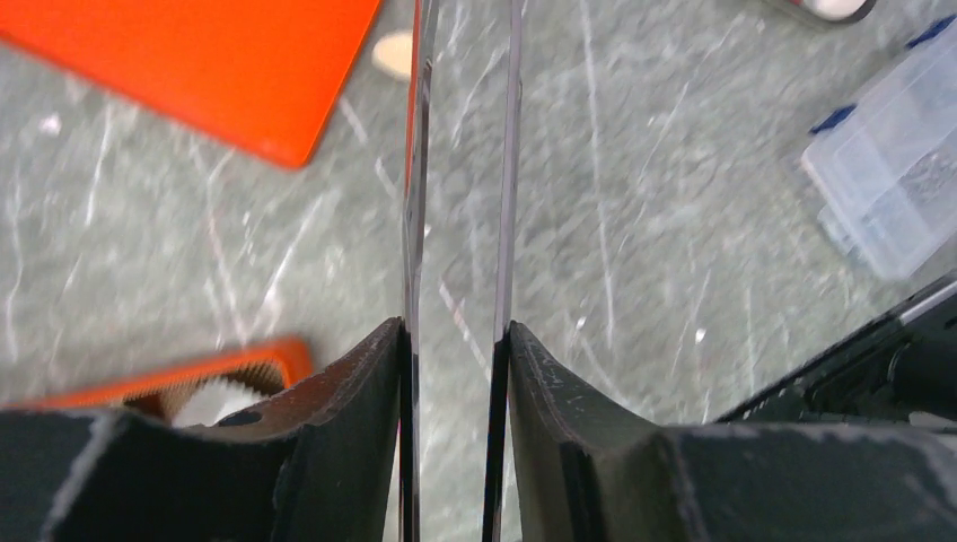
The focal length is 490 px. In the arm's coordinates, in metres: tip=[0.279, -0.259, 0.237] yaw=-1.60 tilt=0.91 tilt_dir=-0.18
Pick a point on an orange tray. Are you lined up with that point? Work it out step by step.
Orange tray: at (237, 64)
Going straight down, the gripper lands at: (413, 298)
Gap right in the image ≈ -0.125 m
Gap up in the image ≈ 0.163 m
Image right, in the arm's axes = (cos(yaw), sin(yaw)) = (cos(-1.60), sin(-1.60)) = (-0.029, -1.000)
Image up, in the arm's axes = (-sin(yaw), cos(yaw)) = (1.000, -0.029)
Move = gap right × image right + gap up × image up = -0.125 × (-0.029, -1.000) + 0.163 × (1.000, -0.029) = (0.167, 0.120) m
Target = tip + move = (0.279, -0.259) + (0.167, 0.120) = (0.446, -0.139) m
Distance to move = √(0.167² + 0.120²) = 0.206 m
Lined up (within 0.02 m)? 0.206 ≥ 0.02, so no
